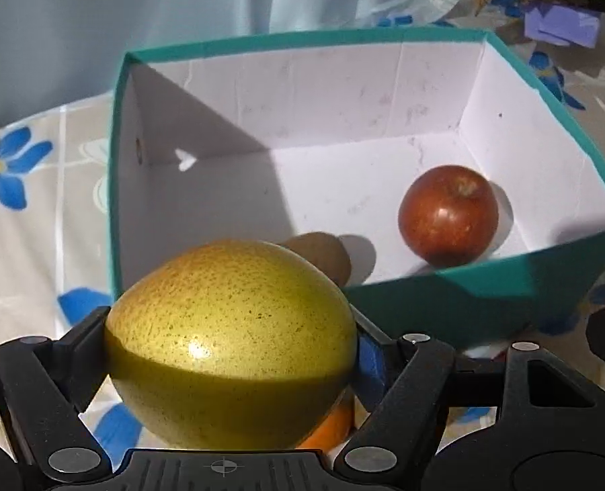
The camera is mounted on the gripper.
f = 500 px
measured depth of pixel [604, 179]:
269 millimeters
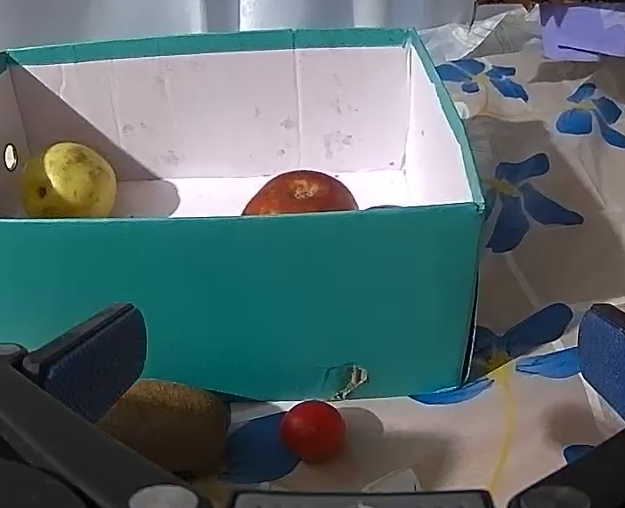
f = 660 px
measured depth of pixel [331, 296]:
265 millimeters
